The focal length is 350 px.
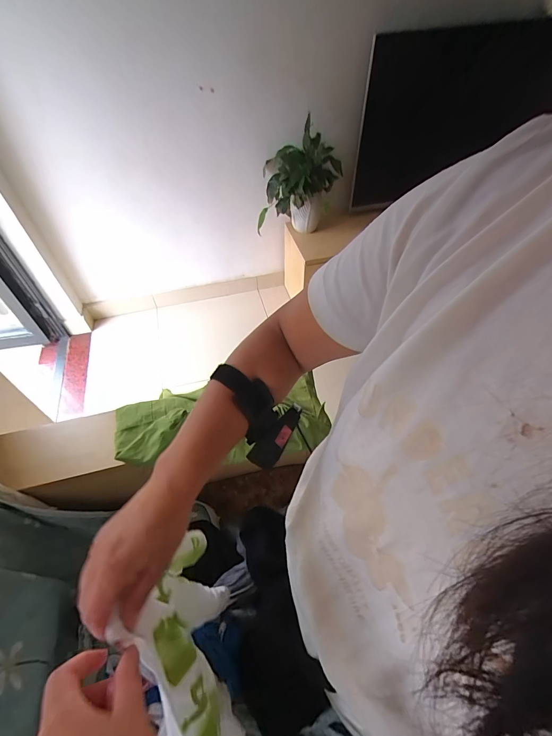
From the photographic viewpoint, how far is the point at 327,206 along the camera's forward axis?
1.443 metres

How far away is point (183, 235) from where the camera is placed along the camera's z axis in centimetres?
147.0

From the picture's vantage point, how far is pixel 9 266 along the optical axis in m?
1.373

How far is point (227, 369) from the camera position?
360 millimetres

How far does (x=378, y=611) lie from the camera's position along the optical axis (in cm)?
24.2

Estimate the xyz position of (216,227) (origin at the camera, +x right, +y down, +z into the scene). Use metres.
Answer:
(-0.255, -0.605, 1.498)

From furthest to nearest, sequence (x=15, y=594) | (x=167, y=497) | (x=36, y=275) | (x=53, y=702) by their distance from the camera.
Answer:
(x=36, y=275) → (x=15, y=594) → (x=167, y=497) → (x=53, y=702)

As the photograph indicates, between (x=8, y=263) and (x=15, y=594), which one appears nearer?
(x=15, y=594)

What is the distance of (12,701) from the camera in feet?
1.769

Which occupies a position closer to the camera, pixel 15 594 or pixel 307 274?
pixel 15 594

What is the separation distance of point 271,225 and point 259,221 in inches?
2.35

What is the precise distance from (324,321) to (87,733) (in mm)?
308

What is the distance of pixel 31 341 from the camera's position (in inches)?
61.90

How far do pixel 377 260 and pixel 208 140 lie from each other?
3.466ft

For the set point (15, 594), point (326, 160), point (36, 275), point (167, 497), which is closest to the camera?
point (167, 497)

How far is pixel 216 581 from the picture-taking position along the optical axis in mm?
697

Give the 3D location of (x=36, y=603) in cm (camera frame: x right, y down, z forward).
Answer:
(-42.8, 42.1, 62.1)

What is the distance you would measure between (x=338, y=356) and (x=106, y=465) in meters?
0.578

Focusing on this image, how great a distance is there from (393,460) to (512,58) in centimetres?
201.8

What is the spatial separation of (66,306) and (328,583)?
5.417 feet

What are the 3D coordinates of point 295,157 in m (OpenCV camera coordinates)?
(0.075, -0.796, 1.319)

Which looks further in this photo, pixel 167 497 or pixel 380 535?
pixel 167 497

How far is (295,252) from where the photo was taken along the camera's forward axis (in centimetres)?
156.6
